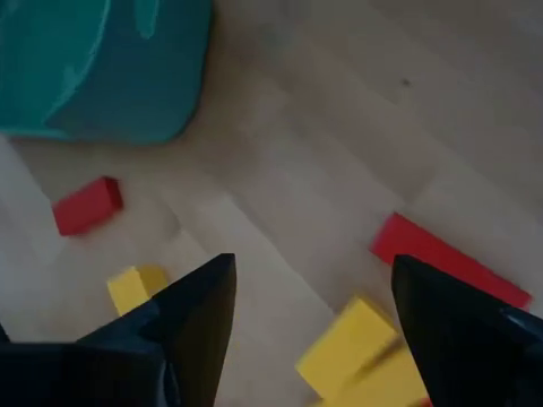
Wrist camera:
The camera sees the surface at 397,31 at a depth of 0.255 m.
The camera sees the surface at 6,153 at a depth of 0.369 m.
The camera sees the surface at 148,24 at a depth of 0.214 m.
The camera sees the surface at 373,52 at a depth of 0.259 m.
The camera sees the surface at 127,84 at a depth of 0.214 m.
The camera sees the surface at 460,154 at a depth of 0.233 m.
